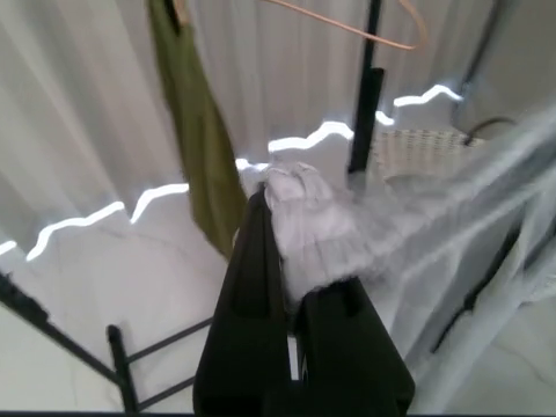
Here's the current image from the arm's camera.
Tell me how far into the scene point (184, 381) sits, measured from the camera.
1.04 m
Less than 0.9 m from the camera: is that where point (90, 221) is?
no
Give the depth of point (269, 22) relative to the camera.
1.23 m
